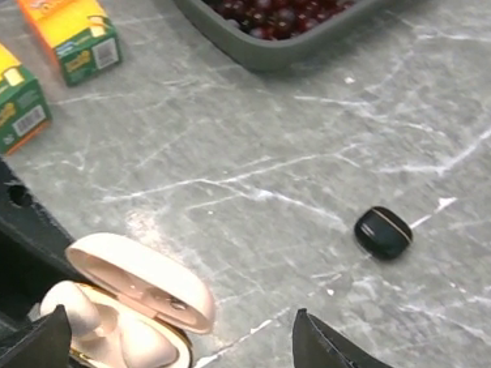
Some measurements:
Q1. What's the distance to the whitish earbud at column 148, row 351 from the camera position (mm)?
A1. approx. 157 mm

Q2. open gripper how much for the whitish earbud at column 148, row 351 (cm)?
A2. approx. 1.8 cm

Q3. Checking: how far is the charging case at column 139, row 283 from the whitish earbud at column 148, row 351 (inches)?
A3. approx. 0.9 in

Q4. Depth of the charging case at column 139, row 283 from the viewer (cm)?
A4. approx. 16.5 cm

